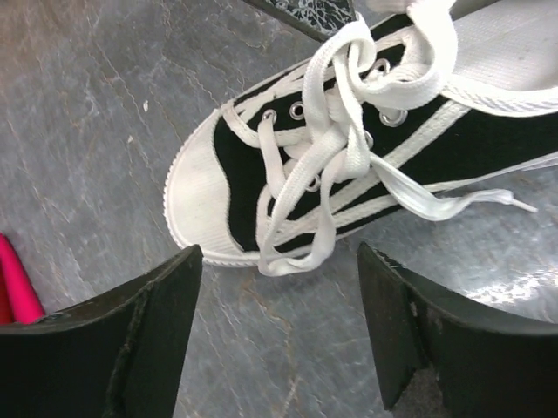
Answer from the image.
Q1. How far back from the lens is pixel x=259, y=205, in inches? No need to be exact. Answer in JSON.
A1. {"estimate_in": 6}

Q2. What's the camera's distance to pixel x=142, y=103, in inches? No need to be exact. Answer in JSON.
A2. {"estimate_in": 10}

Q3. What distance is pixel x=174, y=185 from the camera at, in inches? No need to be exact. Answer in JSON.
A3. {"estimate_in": 7}

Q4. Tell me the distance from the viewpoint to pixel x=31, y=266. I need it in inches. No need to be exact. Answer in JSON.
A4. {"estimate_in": 11}

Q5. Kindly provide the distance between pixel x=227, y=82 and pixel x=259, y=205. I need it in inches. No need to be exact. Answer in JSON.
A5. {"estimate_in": 4}

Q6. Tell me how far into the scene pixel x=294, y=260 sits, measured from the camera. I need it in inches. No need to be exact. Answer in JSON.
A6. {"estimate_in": 7}

